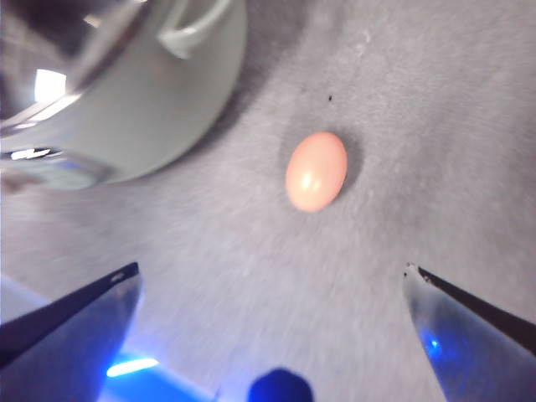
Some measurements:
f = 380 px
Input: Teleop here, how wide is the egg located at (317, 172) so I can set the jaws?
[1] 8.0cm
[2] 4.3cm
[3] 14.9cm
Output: 2
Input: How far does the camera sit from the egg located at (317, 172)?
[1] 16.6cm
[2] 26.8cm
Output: 2
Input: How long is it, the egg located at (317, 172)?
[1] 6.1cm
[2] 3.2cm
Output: 1
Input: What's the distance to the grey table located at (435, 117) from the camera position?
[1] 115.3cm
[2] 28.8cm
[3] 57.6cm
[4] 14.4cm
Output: 2
